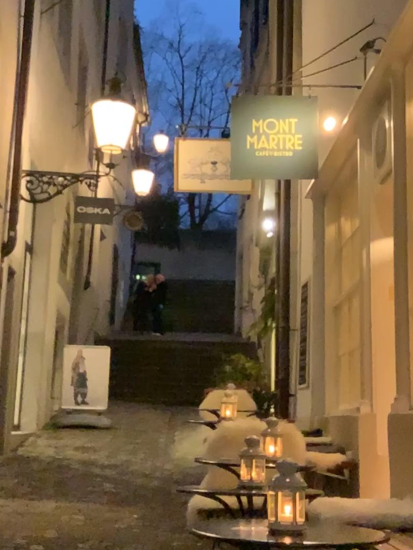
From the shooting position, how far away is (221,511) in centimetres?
448

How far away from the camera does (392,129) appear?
16.2 ft

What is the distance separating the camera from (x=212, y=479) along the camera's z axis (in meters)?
4.68

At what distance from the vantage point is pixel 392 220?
490 centimetres
